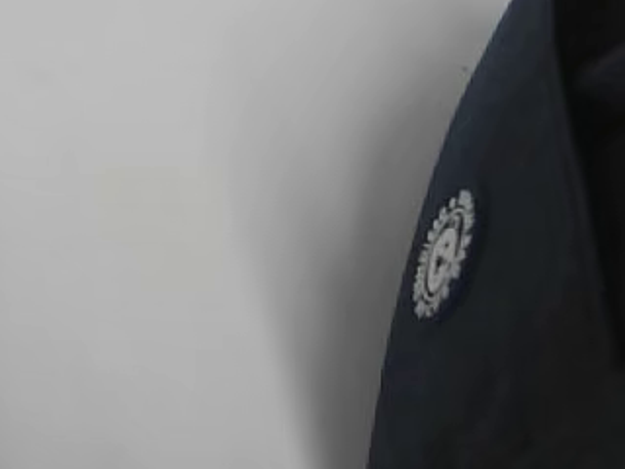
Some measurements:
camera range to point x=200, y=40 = 40 cm
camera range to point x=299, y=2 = 43 cm
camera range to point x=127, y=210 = 33 cm
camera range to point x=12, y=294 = 30 cm
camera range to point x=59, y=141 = 35 cm
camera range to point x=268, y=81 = 39 cm
